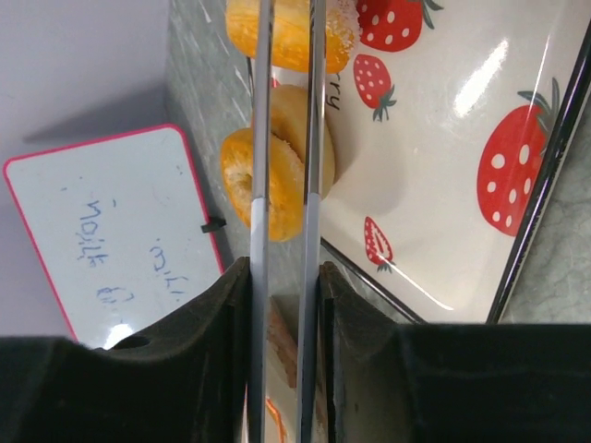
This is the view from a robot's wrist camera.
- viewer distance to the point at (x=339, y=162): 12.3 inches.
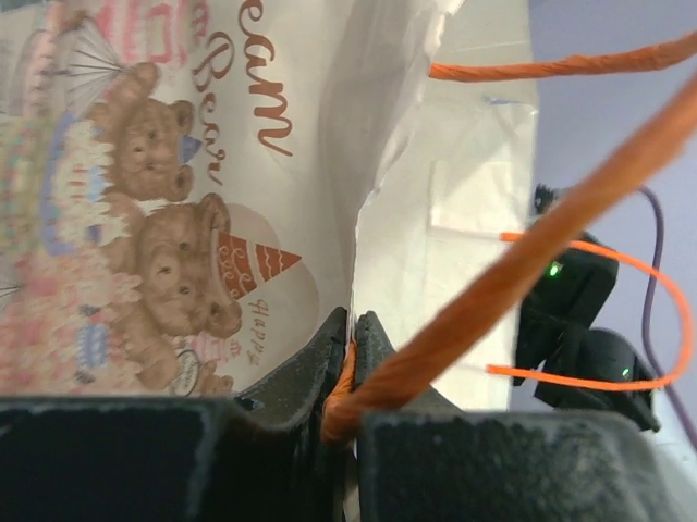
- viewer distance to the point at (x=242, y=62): 7.6 inches.
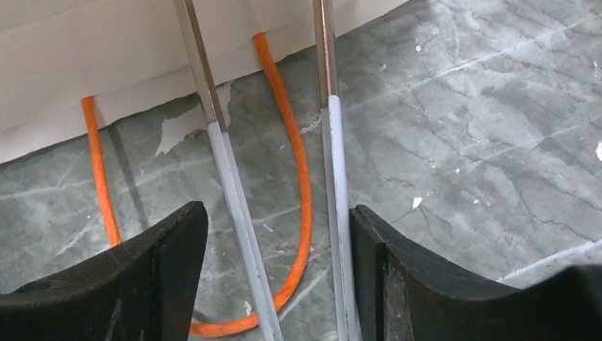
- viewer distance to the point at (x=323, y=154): 6.2 inches.
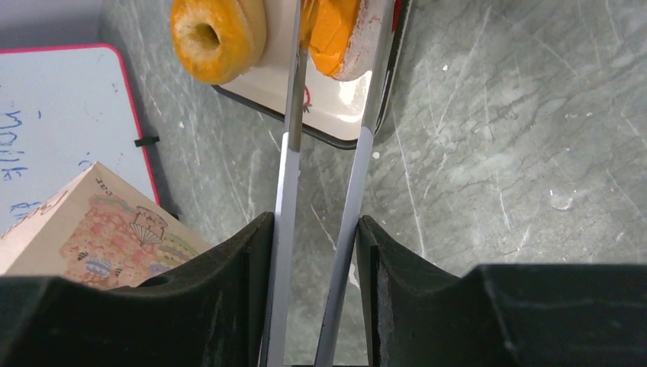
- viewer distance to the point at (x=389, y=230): 12.9 inches.
